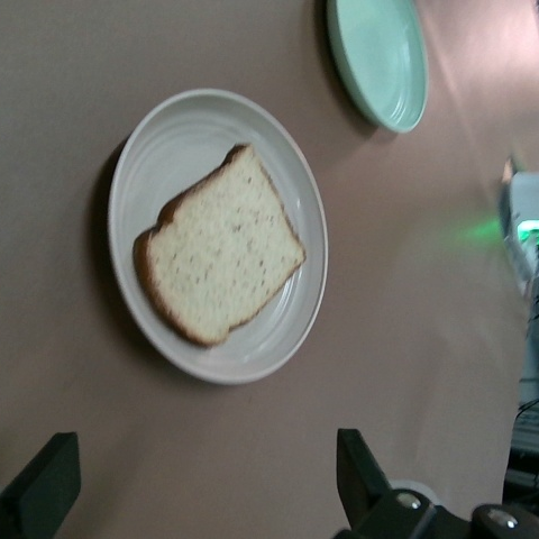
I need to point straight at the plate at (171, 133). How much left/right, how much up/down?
Left by 34 millimetres, then up by 144 millimetres

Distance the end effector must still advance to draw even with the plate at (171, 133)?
135 millimetres

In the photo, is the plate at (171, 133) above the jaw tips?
Yes

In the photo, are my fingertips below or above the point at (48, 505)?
Above

